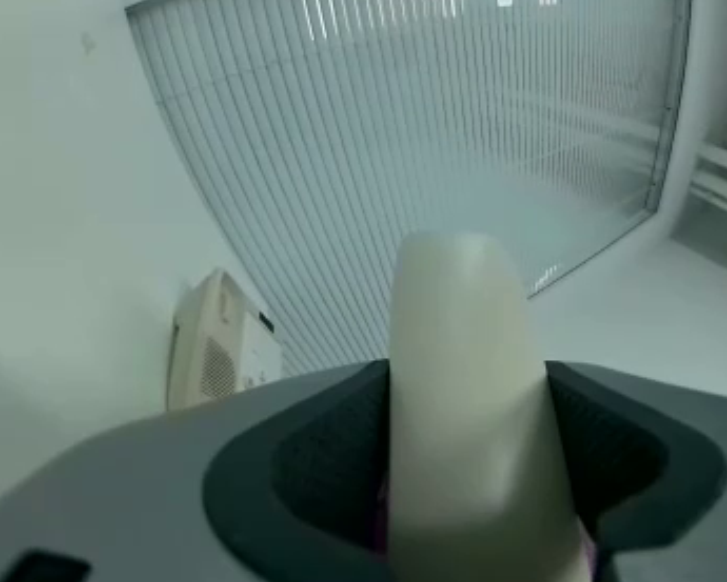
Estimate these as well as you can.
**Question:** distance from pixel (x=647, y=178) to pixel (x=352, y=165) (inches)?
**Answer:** Around 51.6 inches, point to point.

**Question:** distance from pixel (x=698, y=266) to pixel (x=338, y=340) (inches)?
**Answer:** Around 71.3 inches, point to point.

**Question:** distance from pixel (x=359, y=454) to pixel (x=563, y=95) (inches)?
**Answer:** Around 36.5 inches, point to point.

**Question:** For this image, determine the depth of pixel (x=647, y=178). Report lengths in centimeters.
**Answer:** Approximately 95.5 centimeters.

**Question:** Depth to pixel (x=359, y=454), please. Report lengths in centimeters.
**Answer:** Approximately 8.8 centimeters.

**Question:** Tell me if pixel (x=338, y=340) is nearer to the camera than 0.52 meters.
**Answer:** No.

